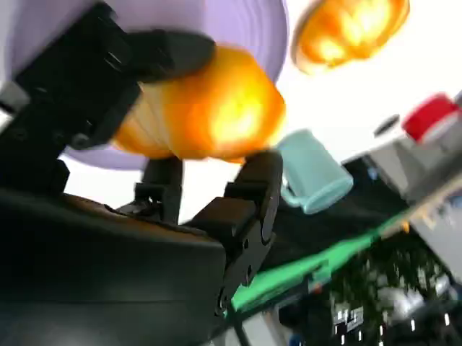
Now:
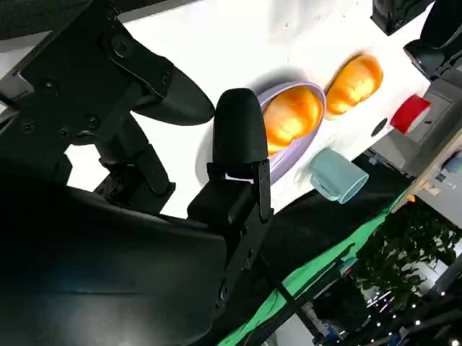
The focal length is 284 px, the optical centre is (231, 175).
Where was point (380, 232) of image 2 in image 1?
[365, 251]
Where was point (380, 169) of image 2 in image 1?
[378, 183]
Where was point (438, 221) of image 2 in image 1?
[426, 252]
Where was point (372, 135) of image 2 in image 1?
[375, 134]
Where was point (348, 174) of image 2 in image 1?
[323, 171]
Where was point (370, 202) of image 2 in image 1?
[357, 218]
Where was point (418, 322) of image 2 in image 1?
[381, 344]
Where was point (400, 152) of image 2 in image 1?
[404, 170]
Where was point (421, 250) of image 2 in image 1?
[401, 277]
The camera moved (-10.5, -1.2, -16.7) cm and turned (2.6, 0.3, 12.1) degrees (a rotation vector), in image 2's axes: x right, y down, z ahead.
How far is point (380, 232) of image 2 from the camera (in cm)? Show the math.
Match in image 1: (365, 251)
Lens distortion: small
With the camera's turn undone = (365, 251) rotated by (-2.6, -0.3, -12.1) degrees = (379, 235)
Shift in y = 235 - 232 = 3 px, too small to triangulate
Depth ≈ 360.0 cm
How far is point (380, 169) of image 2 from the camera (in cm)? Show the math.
Match in image 1: (378, 183)
Lens distortion: small
With the camera's turn undone = (378, 183) rotated by (-2.6, -0.3, -12.1) degrees = (376, 165)
Shift in x = 376 - 380 = -4 px, too small to triangulate
Depth ≈ 113.3 cm
